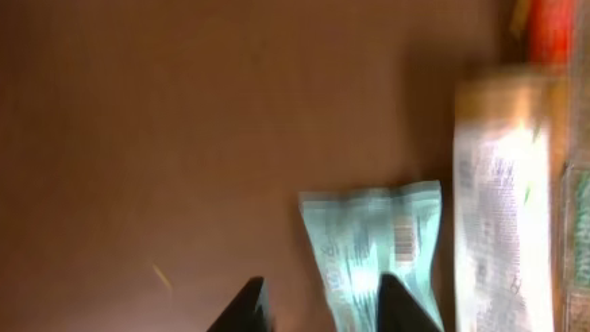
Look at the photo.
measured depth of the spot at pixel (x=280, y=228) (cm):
31.4
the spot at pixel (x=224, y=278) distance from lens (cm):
32.6
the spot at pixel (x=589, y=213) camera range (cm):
24.3
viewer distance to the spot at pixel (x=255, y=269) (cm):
32.1
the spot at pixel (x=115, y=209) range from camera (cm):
33.4
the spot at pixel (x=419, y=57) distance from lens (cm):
28.1
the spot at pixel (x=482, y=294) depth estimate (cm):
26.0
